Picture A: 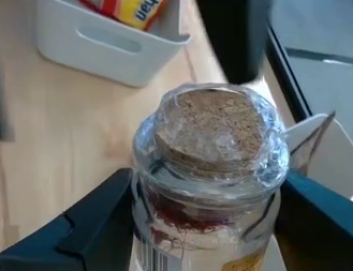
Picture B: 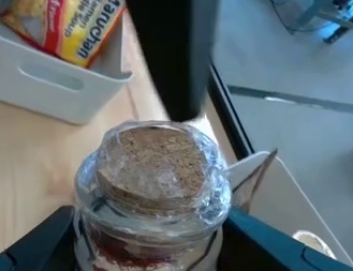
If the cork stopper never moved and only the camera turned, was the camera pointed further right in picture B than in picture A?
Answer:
yes
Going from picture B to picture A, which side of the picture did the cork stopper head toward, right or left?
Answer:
right
